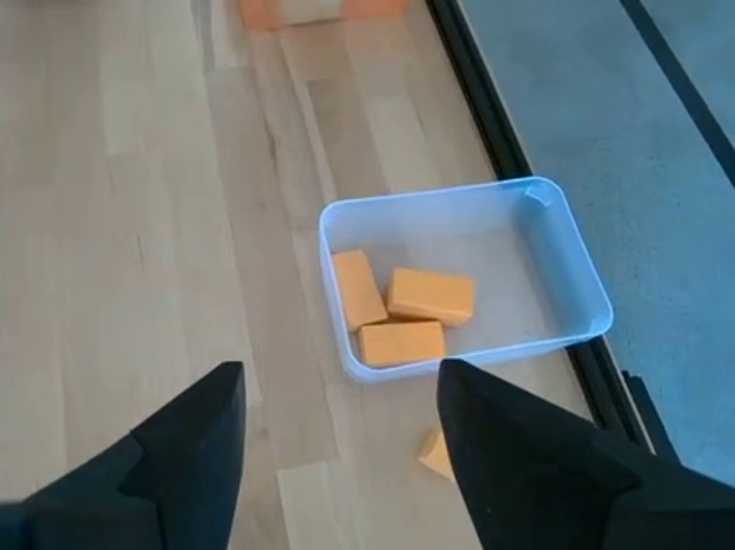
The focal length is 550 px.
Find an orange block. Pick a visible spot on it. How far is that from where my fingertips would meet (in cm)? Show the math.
Where the fingertips would meet: pixel (342, 393), depth ≈ 10.9 cm
Orange block: pixel (411, 341), depth ≈ 41.1 cm
Forward = object depth - fingertip depth = 41.1 - 10.9 = 30.2 cm
Right of the fingertips ≈ 8.1 cm
Down from the fingertips ≈ 1.2 cm
Straight-line distance = sqrt(forward^2 + right^2 + down^2) = sqrt(30.2^2 + 8.1^2 + 1.2^2) = 31.3 cm
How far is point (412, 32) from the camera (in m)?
0.552
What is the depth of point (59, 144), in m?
0.475
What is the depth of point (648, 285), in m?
1.368
